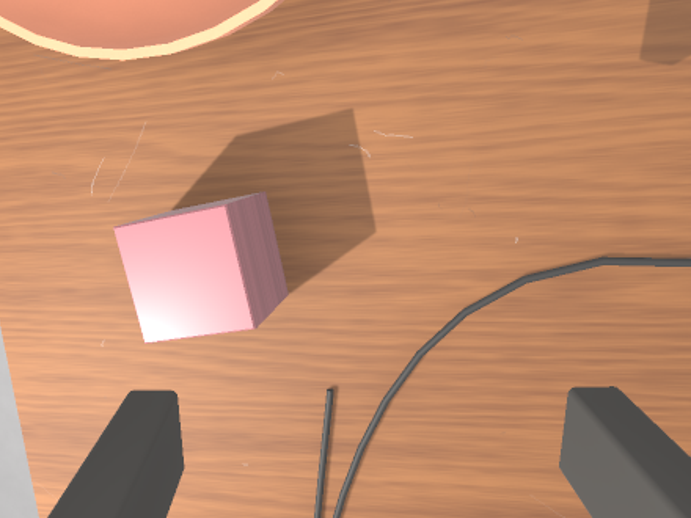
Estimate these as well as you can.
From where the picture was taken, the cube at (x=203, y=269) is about 19 cm away.
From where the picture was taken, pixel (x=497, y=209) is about 21 cm away.
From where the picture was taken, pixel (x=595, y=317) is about 21 cm away.
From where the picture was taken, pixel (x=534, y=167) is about 21 cm away.
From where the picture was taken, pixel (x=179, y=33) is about 18 cm away.
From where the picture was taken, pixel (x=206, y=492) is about 26 cm away.
